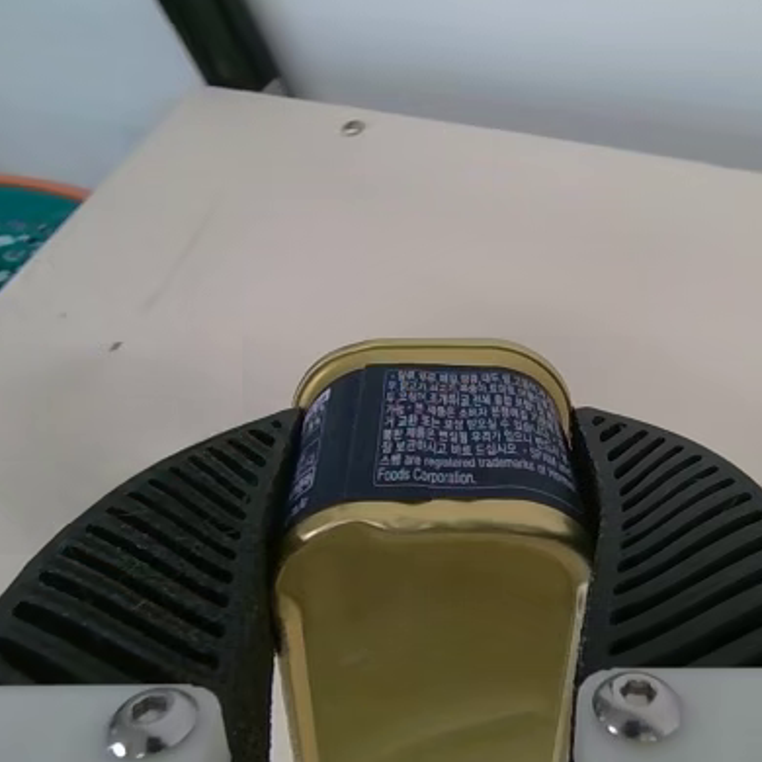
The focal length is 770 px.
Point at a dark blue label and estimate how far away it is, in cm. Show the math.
Position in the image: (395, 430)
Edge pixels: (300, 445), (565, 439)
Apparent size = sqrt((565 - 300)^2 + (445 - 439)^2) = 265 px
Actual size ≈ 3.8 cm
Distance from the camera = focal length * actual size / apparent size = 770 * 3.8 / 265 = 11.0 cm
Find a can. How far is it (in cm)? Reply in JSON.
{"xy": [438, 565], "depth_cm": 9.7}
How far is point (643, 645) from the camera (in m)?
0.076
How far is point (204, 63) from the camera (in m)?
0.585
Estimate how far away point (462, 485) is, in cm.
9.9
